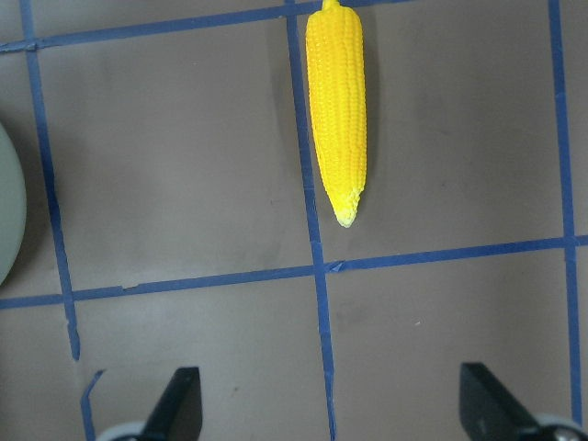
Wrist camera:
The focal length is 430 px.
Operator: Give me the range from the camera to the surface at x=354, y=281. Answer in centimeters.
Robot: The surface at x=354, y=281 is at a depth of 40.9cm.
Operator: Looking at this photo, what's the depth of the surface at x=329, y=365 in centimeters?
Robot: Along the camera's viewing axis, the surface at x=329, y=365 is 41.7cm out.
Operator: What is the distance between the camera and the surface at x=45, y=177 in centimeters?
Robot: In this image, the depth of the surface at x=45, y=177 is roughly 40.2cm.
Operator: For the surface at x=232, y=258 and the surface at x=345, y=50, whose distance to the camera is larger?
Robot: When the surface at x=232, y=258 and the surface at x=345, y=50 are compared by camera distance, the farther is the surface at x=232, y=258.
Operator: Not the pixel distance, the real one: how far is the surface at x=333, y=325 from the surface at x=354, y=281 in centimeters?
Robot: The distance from the surface at x=333, y=325 to the surface at x=354, y=281 is 4.8cm.
